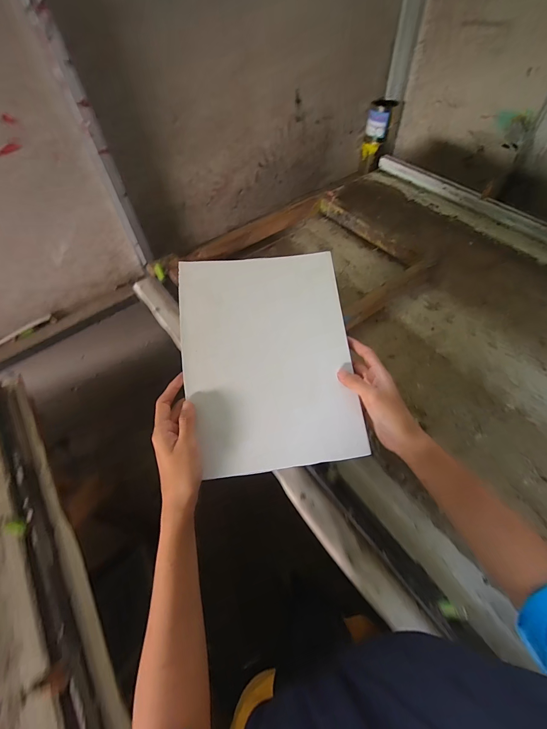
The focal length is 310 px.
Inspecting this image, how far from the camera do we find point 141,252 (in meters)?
0.967

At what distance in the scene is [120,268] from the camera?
1015 millimetres

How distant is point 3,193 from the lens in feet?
2.524

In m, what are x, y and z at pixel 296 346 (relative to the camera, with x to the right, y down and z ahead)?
(0.030, -0.023, 0.402)

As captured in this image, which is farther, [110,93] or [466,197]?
[466,197]

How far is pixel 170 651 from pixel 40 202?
1016 mm

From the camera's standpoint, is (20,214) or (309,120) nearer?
(20,214)

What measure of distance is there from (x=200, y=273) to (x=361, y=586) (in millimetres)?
459

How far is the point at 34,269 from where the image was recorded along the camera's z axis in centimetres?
88.6

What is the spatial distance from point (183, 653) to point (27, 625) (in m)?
0.267

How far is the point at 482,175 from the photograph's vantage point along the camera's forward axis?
46.06 inches

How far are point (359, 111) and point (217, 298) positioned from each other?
4.207ft

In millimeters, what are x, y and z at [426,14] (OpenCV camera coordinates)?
(515, -1177, 1051)

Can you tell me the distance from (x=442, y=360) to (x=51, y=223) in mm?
1041

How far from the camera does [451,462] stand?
325 millimetres

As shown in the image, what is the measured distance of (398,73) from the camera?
1.193 metres

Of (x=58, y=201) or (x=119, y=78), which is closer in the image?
(x=119, y=78)

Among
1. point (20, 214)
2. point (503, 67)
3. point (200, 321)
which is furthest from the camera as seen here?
point (503, 67)

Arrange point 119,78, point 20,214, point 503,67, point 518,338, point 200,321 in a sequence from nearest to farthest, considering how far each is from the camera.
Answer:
point 200,321 < point 518,338 < point 119,78 < point 20,214 < point 503,67

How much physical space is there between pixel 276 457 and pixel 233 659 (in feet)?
1.287

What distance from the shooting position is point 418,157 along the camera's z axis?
131.2 centimetres

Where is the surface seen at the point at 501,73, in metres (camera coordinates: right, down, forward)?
(0.724, -0.923, 0.991)

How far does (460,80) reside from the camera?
108.1 cm
